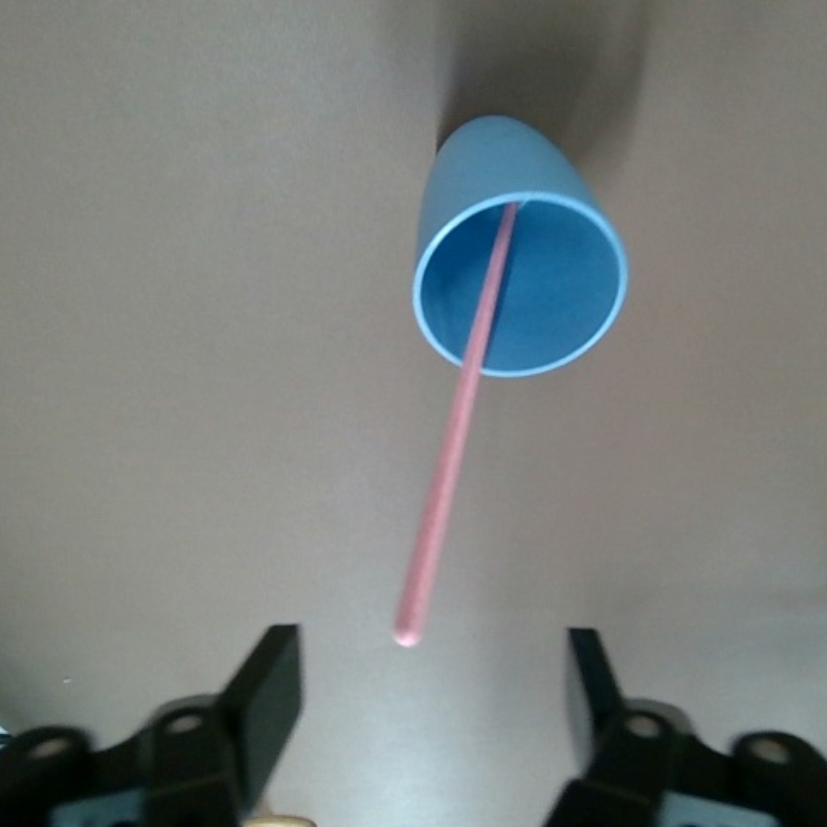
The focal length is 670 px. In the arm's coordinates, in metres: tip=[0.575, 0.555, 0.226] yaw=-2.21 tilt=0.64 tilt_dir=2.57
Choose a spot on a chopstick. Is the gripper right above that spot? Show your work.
Chopstick: pixel (448, 466)
Going straight down, the gripper lands at: (434, 533)
Offset right in the picture ≈ 0.005 m
Offset up in the picture ≈ 0.000 m
Picture right, in the arm's axes = (cos(yaw), sin(yaw)) = (cos(-2.21), sin(-2.21)) = (-0.597, -0.803)
Picture up, in the arm's axes = (-sin(yaw), cos(yaw)) = (0.803, -0.597)
Move = offset right × picture right + offset up × picture up = 0.005 × (-0.597, -0.803) + 0.000 × (0.803, -0.597) = (-0.003, -0.004) m
Goal = tip + move = (0.575, 0.555) + (-0.003, -0.004) = (0.572, 0.551) m
Distance to move = √((-0.003)² + (-0.004)²) = 0.005 m
Lined up (within 0.02 m)? 0.005 < 0.02, so yes
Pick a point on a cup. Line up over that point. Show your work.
Cup: pixel (521, 285)
Going straight down, the gripper lands at: (434, 533)
Offset right in the picture ≈ 0.039 m
Offset up in the picture ≈ -0.001 m
Picture right, in the arm's axes = (cos(yaw), sin(yaw)) = (cos(-2.21), sin(-2.21)) = (-0.597, -0.803)
Picture up, in the arm's axes = (-sin(yaw), cos(yaw)) = (0.803, -0.597)
Move = offset right × picture right + offset up × picture up = 0.039 × (-0.597, -0.803) + (-0.001) × (0.803, -0.597) = (-0.024, -0.031) m
Goal = tip + move = (0.575, 0.555) + (-0.024, -0.031) = (0.551, 0.524) m
Distance to move = √((-0.024)² + (-0.031)²) = 0.039 m
Lined up before the move (within 0.02 m)? 0.039 ≥ 0.02, so no
